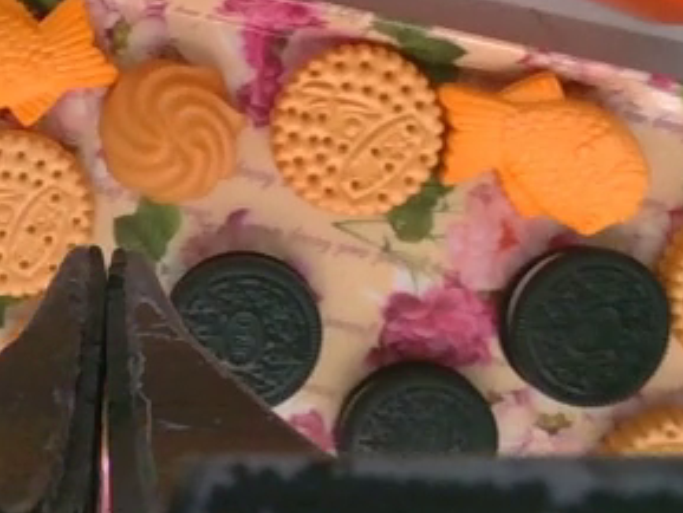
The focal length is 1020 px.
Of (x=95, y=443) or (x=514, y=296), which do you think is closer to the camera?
(x=95, y=443)

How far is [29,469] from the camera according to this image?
72 mm

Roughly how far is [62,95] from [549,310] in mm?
152

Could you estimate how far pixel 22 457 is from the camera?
7.4cm

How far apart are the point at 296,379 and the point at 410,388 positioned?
0.034 m

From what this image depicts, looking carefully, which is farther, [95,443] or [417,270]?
[417,270]

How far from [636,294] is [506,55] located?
3.06 inches

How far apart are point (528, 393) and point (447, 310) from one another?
3.6 cm

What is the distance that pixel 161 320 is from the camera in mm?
113

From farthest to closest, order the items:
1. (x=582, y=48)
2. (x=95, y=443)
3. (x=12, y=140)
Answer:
1. (x=582, y=48)
2. (x=12, y=140)
3. (x=95, y=443)

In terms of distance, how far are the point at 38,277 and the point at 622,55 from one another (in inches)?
7.10

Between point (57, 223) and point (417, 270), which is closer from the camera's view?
point (57, 223)

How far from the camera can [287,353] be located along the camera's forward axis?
303 millimetres

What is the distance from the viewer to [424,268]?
313mm

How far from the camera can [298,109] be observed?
289mm

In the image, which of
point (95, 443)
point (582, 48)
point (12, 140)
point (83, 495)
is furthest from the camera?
point (582, 48)

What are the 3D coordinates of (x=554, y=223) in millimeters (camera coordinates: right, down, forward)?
(59, -11, 316)

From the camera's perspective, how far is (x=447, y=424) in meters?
0.316

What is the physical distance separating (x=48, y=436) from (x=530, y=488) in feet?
0.173

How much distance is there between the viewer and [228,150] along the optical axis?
0.290 metres

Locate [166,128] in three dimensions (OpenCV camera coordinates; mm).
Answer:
(-50, -36, 284)

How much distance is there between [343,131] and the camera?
0.292 metres

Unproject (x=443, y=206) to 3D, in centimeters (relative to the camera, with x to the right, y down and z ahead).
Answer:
(2.8, -1.5, 31.0)
